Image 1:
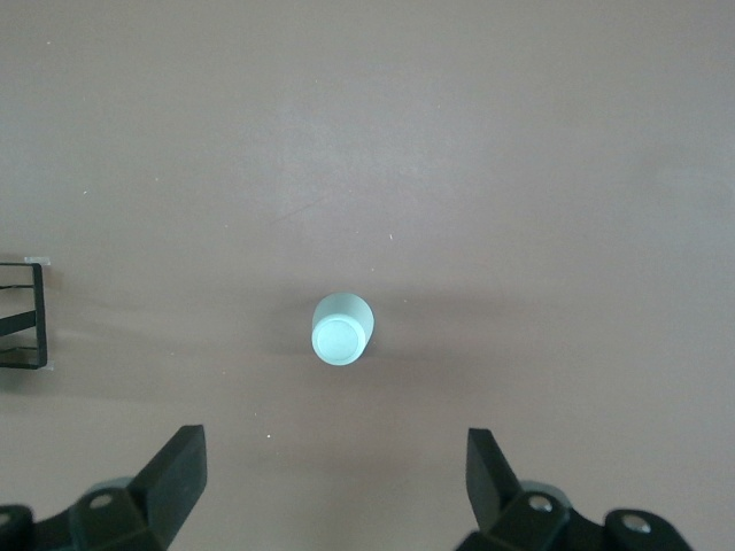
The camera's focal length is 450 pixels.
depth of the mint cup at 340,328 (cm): 45.9
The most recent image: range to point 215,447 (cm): 57.2
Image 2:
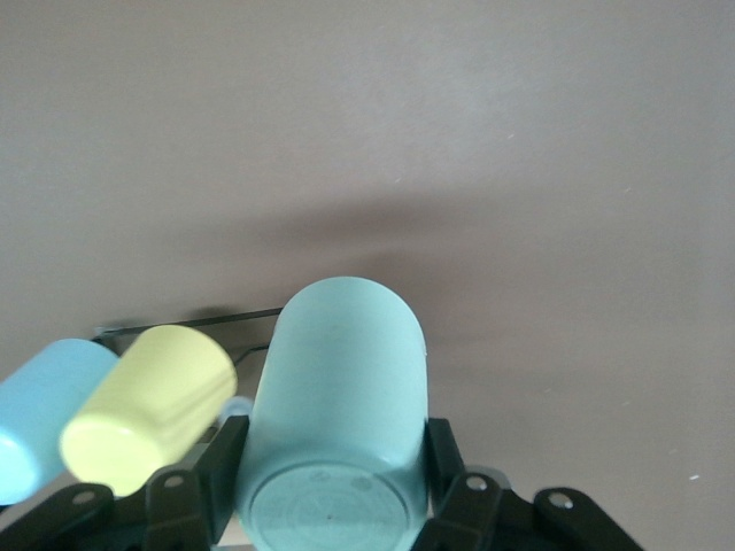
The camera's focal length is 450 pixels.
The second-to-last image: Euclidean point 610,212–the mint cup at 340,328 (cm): 35.2
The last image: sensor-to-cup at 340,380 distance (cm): 13.5
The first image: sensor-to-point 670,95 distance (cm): 51.3
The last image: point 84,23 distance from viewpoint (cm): 32.6
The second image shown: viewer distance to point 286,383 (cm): 13.9
